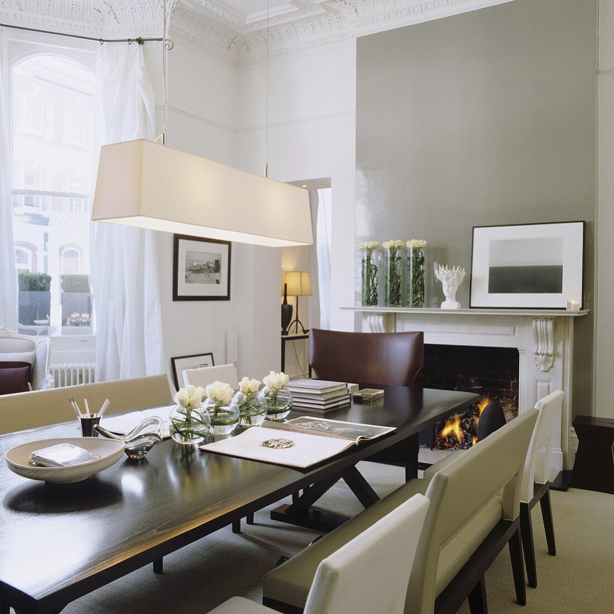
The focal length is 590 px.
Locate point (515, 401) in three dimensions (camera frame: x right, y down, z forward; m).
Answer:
(1.53, 0.69, 4.34)

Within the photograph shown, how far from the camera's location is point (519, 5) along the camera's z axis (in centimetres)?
425

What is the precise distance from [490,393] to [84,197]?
3583 mm

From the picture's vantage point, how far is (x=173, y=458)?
67.9 inches

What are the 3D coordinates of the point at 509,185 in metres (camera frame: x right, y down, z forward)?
(1.46, -0.87, 4.27)

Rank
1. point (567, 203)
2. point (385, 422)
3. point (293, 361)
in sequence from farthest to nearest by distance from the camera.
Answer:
1. point (293, 361)
2. point (567, 203)
3. point (385, 422)

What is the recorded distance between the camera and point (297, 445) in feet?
6.06

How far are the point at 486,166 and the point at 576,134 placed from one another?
626 millimetres

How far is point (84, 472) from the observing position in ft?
4.79

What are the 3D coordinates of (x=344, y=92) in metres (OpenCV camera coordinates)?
(0.32, -1.84, 5.08)

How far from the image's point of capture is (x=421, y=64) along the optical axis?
4645mm

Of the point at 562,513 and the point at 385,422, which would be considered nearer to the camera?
the point at 385,422

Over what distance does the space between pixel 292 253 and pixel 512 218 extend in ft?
12.9

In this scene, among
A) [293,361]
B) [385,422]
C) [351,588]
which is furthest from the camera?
[293,361]

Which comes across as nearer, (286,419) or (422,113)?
(286,419)

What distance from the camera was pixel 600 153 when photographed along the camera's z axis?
13.1ft

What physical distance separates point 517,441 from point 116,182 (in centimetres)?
152

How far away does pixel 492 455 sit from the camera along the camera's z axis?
5.33 ft

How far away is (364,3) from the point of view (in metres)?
4.79

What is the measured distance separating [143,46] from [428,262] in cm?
290

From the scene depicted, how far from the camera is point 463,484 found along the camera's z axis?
1.46 m

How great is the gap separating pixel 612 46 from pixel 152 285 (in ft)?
12.3
